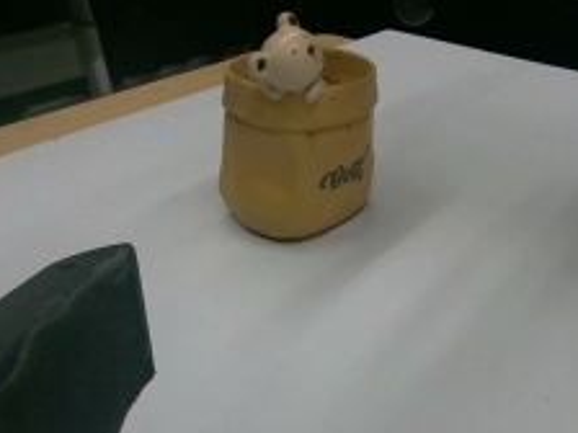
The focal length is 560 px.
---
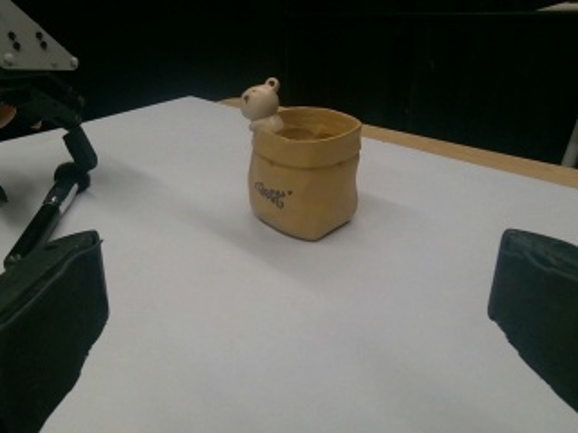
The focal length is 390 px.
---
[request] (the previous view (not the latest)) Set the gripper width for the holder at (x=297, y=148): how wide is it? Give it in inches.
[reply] 2.8 in
